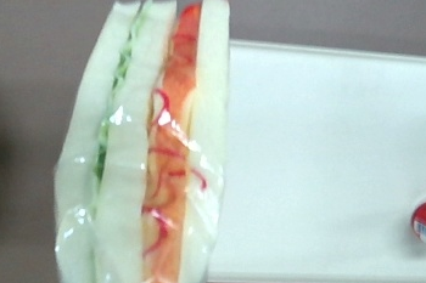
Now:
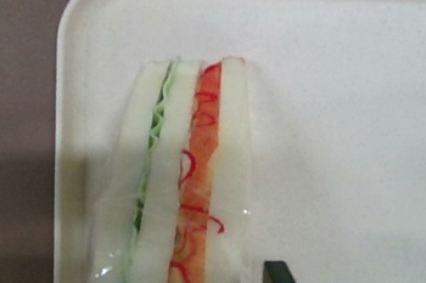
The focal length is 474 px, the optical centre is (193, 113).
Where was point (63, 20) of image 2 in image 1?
hidden
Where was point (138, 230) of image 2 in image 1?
moved
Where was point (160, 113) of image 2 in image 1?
moved
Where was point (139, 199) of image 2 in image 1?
moved
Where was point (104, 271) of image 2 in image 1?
moved
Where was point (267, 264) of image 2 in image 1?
on the gripper
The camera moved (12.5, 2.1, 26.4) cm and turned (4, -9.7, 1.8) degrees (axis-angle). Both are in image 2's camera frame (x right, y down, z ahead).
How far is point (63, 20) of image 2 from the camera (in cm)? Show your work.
Match in image 1: hidden, so can't triangulate
Depth by eye ≈ 22.3 cm
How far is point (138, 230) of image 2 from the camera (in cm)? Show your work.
Match in image 1: it moved, so can't triangulate
Depth by eye ≈ 16.5 cm
